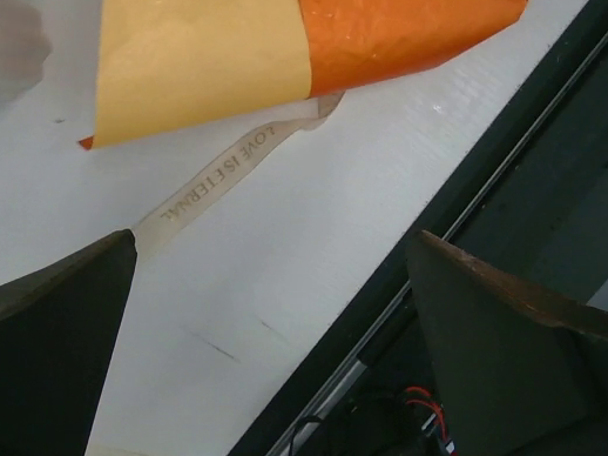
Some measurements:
> Could you estimate how far the cream ribbon at (236,162) is from the fingertips of the gripper (meters)? Leave out the unit.
0.209
